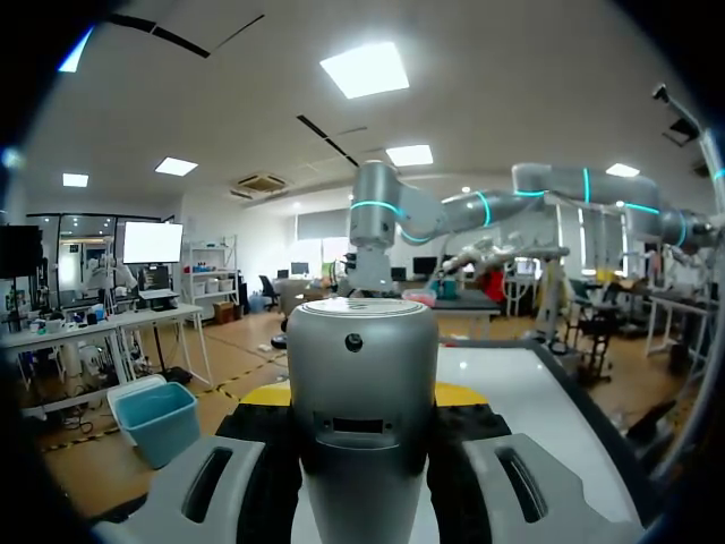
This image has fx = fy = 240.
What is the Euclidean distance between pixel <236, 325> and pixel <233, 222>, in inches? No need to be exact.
94 in
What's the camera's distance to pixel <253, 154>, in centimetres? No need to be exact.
272 cm
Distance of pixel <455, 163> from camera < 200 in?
Yes
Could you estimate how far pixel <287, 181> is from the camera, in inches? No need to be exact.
157 in
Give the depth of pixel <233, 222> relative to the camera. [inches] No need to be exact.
184 in
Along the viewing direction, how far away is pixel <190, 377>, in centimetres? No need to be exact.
169 cm
